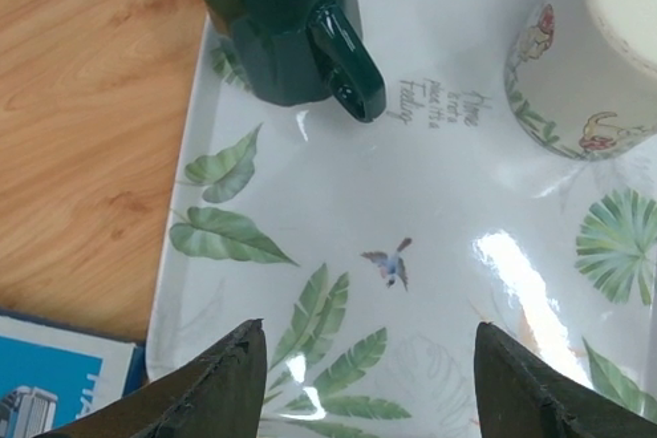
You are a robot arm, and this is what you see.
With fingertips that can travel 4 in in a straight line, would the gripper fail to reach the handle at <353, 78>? yep
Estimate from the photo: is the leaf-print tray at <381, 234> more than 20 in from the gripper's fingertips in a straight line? nope
